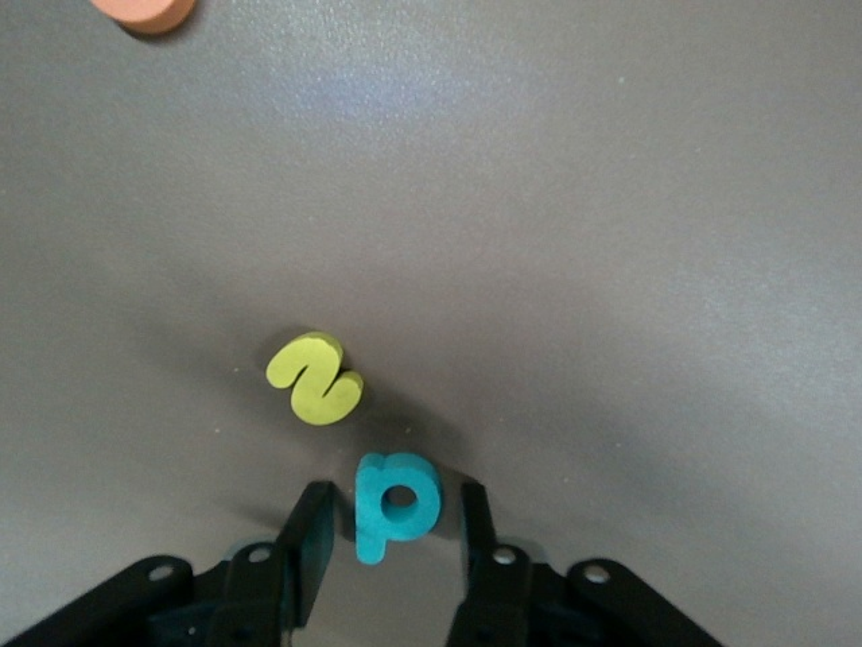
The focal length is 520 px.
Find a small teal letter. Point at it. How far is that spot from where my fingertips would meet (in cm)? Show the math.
Where the fingertips would meet: pixel (400, 515), depth ≈ 16.4 cm
Small teal letter: pixel (384, 522), depth ≈ 14.9 cm
Forward = object depth - fingertip depth = 14.9 - 16.4 = -1.5 cm
Right of the fingertips ≈ -0.4 cm
Down from the fingertips ≈ -0.3 cm
Straight-line distance = sqrt(forward^2 + right^2 + down^2) = sqrt((-1.5)^2 + (-0.4)^2 + (-0.3)^2) = 1.6 cm
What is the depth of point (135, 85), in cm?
13.1
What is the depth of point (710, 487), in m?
0.158
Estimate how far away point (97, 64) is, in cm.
13.0
